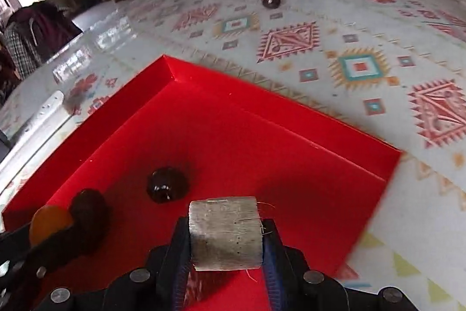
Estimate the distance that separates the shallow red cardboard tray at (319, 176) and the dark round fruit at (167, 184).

~4.0 in

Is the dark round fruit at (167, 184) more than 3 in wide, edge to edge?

no

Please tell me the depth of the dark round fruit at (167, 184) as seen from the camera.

~6.9 in

